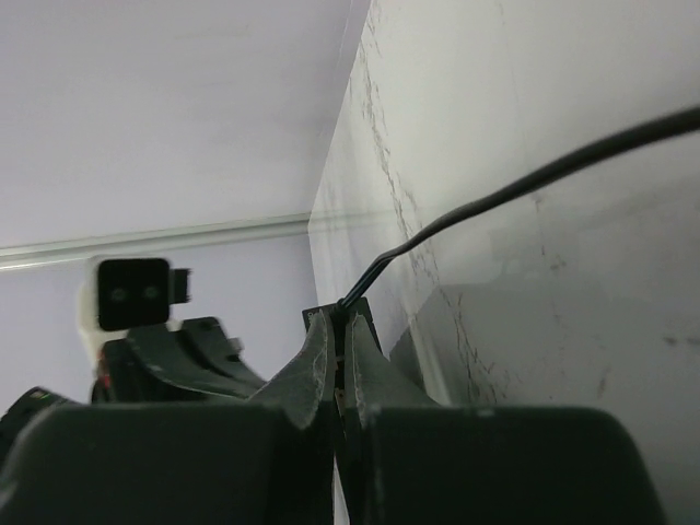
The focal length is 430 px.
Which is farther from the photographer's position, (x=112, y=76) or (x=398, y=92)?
(x=112, y=76)

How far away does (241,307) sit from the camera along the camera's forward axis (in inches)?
26.56

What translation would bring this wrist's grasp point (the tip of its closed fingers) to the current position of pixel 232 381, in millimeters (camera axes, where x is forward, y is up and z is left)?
(39, -31, 49)

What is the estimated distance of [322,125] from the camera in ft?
1.05

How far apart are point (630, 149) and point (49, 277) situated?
0.75 metres

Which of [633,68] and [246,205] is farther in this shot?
[246,205]

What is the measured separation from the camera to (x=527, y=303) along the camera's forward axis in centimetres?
8.1

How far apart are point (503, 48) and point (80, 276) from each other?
0.71 m

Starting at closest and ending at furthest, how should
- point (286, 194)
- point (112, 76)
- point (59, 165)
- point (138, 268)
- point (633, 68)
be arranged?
point (633, 68) → point (112, 76) → point (138, 268) → point (59, 165) → point (286, 194)

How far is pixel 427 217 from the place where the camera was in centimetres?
12.8

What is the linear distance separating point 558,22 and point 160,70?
0.674 feet

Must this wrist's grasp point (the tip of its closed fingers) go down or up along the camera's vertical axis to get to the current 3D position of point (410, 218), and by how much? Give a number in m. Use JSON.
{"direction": "up", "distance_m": 0.036}

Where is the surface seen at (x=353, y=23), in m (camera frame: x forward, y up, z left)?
(0.188, 0.106, -0.003)

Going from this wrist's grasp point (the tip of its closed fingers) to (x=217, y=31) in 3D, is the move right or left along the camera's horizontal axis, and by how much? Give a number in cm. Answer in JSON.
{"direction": "left", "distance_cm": 5.7}

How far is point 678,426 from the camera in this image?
51 mm

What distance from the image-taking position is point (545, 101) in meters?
0.07

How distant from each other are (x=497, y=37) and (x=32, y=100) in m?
0.24

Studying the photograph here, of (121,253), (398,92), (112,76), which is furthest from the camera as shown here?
(121,253)

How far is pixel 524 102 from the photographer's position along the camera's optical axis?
0.241 ft

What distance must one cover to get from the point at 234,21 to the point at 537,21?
0.521ft

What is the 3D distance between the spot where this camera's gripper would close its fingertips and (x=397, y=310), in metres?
0.04

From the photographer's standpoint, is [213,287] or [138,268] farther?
[213,287]

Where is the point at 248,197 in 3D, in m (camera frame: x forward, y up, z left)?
(0.511, 0.079, 0.119)

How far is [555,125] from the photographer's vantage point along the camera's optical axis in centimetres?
6.6

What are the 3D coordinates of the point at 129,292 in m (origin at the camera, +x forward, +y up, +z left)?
(0.244, -0.017, 0.125)

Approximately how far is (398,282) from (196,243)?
0.55 metres

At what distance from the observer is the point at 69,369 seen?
632 millimetres
